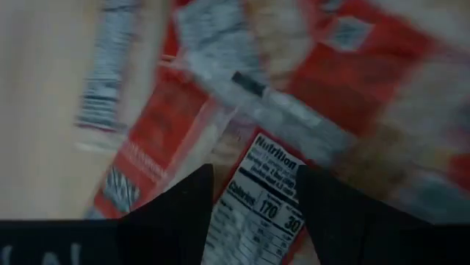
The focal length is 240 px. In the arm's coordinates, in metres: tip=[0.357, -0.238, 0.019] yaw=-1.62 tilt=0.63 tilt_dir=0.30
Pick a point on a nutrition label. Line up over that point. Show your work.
Nutrition label: at (257, 221)
Going straight down, the gripper lands at: (258, 176)
Offset right in the image ≈ -0.001 m
Offset up in the image ≈ -0.020 m
Image right, in the arm's axes = (cos(yaw), sin(yaw)) = (cos(-1.62), sin(-1.62)) = (-0.049, -0.999)
Image up, in the arm's axes = (-sin(yaw), cos(yaw)) = (0.999, -0.049)
Move = offset right × image right + offset up × image up = -0.001 × (-0.049, -0.999) + (-0.020) × (0.999, -0.049) = (-0.020, 0.002) m
Goal = tip + move = (0.357, -0.238) + (-0.020, 0.002) = (0.337, -0.236) m
Distance to move = √((-0.020)² + 0.002²) = 0.02010 m
Already lined up (within 0.02 m)? 0.02010 ≥ 0.02, so no
